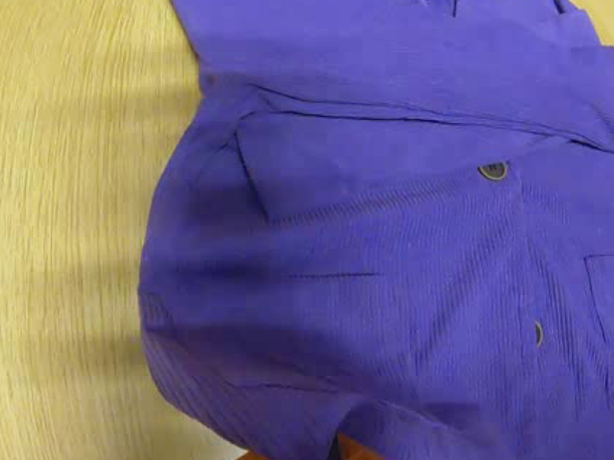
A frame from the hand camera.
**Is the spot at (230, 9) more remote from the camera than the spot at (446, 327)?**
yes

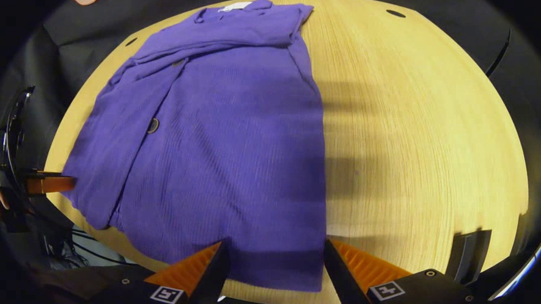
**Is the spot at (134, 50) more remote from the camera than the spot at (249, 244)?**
yes

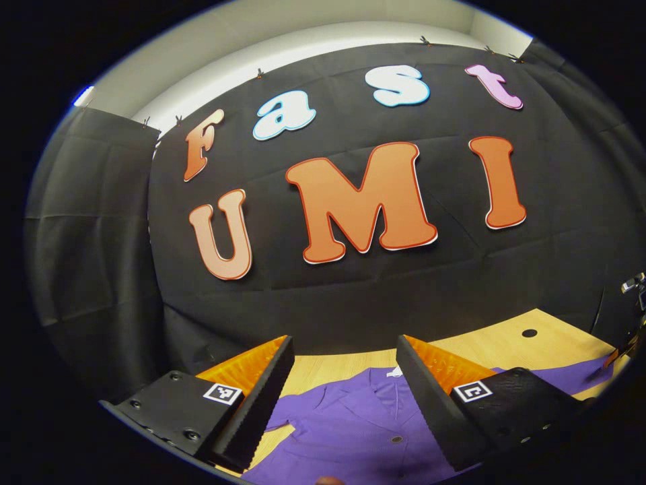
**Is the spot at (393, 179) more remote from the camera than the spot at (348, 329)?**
no

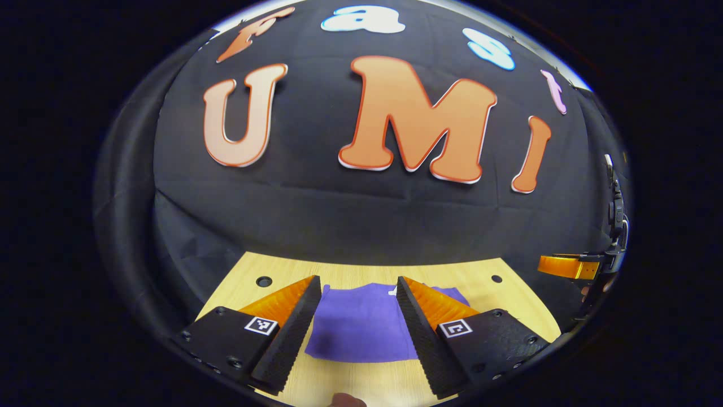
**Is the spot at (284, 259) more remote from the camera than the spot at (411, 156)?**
yes

